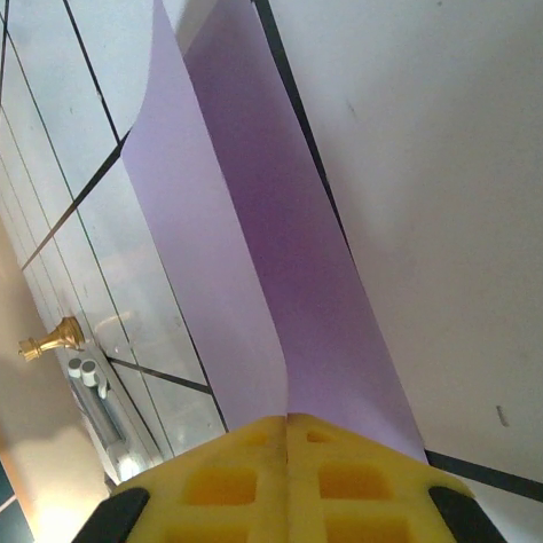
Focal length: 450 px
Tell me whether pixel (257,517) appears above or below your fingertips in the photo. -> below
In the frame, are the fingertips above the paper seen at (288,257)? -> no
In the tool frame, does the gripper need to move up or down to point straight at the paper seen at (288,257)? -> up
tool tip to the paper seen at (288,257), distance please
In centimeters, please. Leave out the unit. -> 4.0
